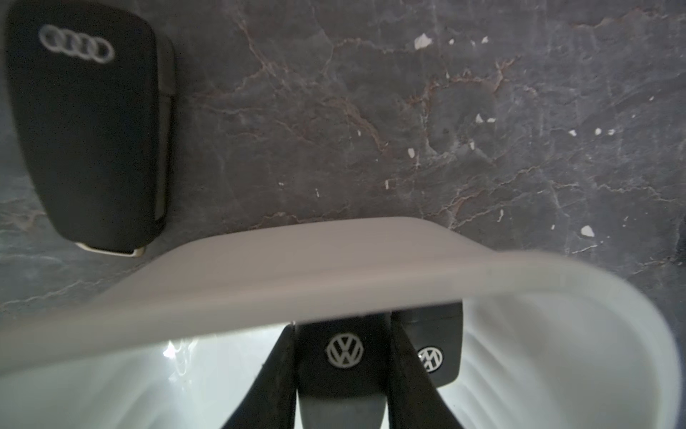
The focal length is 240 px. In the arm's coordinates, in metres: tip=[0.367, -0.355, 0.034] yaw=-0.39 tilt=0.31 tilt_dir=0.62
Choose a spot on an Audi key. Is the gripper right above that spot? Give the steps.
Audi key: pixel (85, 130)
Going straight down, the gripper lands at: (342, 340)
Gap right in the image: about -0.072 m
Gap up in the image: about 0.075 m
Image right, in the arm's axes = (cos(yaw), sin(yaw)) = (cos(-0.39), sin(-0.39)) = (0.925, -0.380)
Image up, in the arm's axes = (-sin(yaw), cos(yaw)) = (0.380, 0.925)
Move = gap right * image right + gap up * image up = -0.072 * (0.925, -0.380) + 0.075 * (0.380, 0.925) = (-0.038, 0.097) m
Target = tip + move = (0.367, -0.355) + (-0.038, 0.097) = (0.329, -0.258) m
Length of the move = sqrt((-0.038)^2 + 0.097^2) = 0.104 m
Lined up (within 0.02 m)? 0.104 >= 0.02, so no
